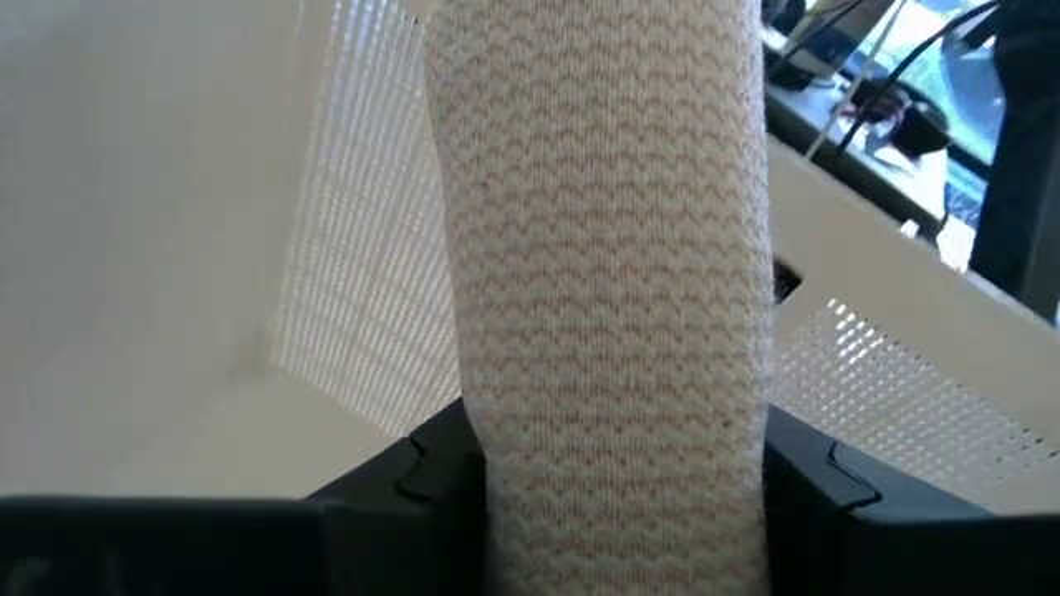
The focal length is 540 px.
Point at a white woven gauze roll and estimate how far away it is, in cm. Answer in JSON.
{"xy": [598, 113], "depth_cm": 6.5}
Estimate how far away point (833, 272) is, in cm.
16.4
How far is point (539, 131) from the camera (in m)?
0.07
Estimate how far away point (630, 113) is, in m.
0.07
